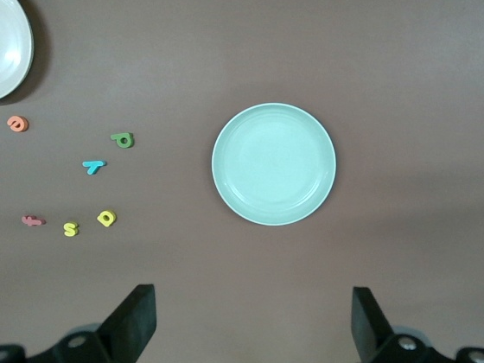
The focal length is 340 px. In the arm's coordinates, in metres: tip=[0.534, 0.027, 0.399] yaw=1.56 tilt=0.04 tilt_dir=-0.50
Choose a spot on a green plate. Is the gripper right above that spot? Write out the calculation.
Green plate: pixel (273, 164)
Spot straight below the gripper: (274, 171)
Gap right in the picture ~ -0.002 m
Gap up in the picture ~ 0.011 m
Picture right, in the arm's axes = (cos(yaw), sin(yaw)) = (cos(1.56), sin(1.56)) = (0.011, 1.000)
Picture up, in the arm's axes = (-sin(yaw), cos(yaw)) = (-1.000, 0.011)
Move = gap right * picture right + gap up * picture up = -0.002 * (0.011, 1.000) + 0.011 * (-1.000, 0.011) = (-0.011, -0.002) m
Goal = tip + move = (0.534, 0.027) + (-0.011, -0.002) = (0.523, 0.025) m
Length of the move = sqrt((-0.011)**2 + (-0.002)**2) = 0.011 m
Lined up (within 0.02 m)? 0.011 < 0.02, so yes
